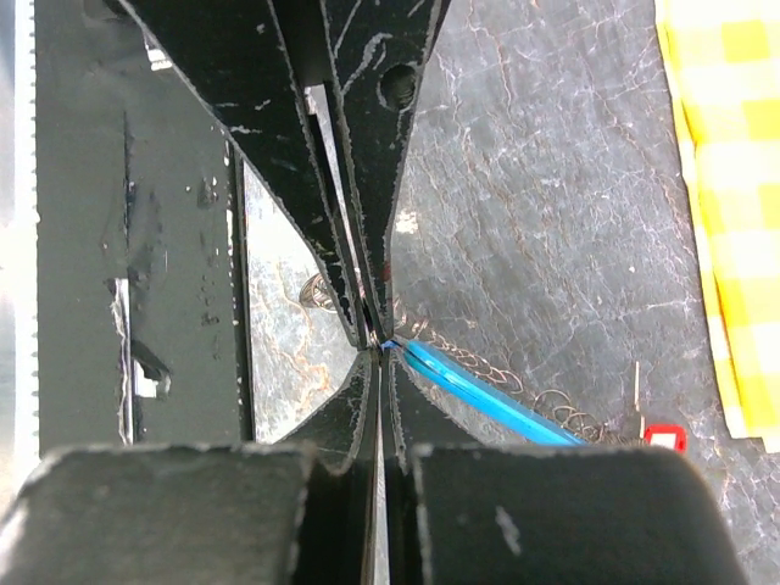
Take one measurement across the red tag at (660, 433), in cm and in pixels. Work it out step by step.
Physical size ≈ 2.2 cm
Opposite edges: (645, 430), (686, 440)
Apparent size = sqrt((686 - 645)^2 + (440 - 430)^2) = 42 px
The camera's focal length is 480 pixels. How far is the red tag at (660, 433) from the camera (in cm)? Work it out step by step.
Distance from the camera = focal length * physical size / apparent size = 480 * 2.2 / 42 = 25.1 cm
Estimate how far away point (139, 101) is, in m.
0.28
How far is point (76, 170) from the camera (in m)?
0.28
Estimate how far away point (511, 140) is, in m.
0.28
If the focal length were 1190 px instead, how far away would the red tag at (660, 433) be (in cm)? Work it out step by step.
Distance from the camera = focal length * physical size / apparent size = 1190 * 2.2 / 42 = 62.3 cm
